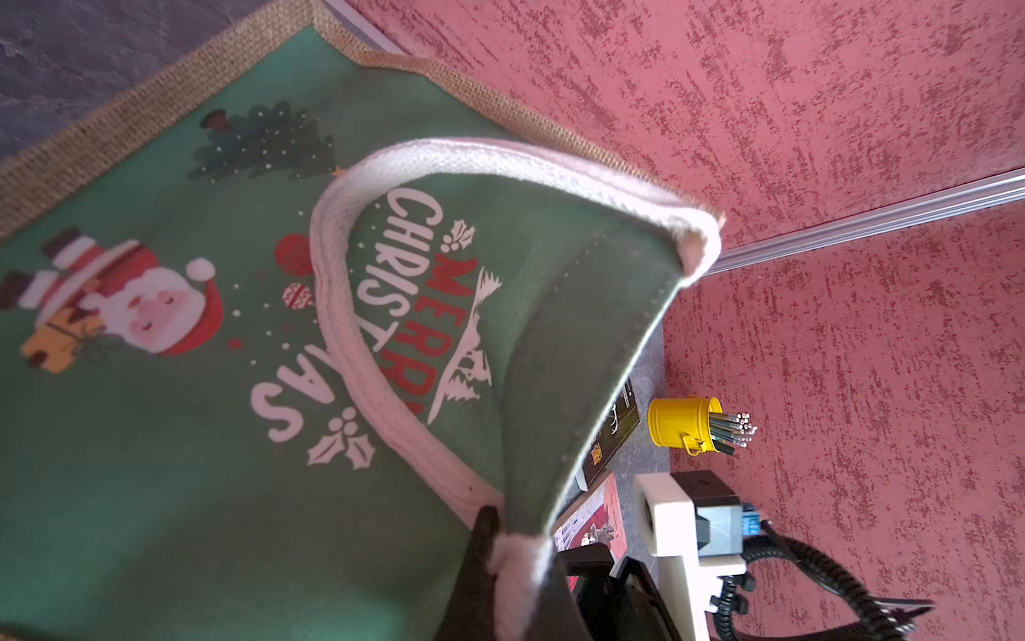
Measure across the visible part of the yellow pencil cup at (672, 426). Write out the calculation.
True span ≈ 11.1 cm
Endpoints: (648, 426), (709, 426)
Span in pixels = 709 - 648 = 61 px
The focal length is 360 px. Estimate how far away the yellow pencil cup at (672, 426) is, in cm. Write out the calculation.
Distance from the camera = focal length · true span / span in pixels = 360 · 11.1 / 61 = 65.5 cm
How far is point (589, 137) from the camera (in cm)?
54.9
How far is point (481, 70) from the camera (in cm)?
46.5
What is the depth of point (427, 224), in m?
0.15
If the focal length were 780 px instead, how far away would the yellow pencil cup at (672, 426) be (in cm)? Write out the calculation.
Distance from the camera = focal length · true span / span in pixels = 780 · 11.1 / 61 = 141.9 cm
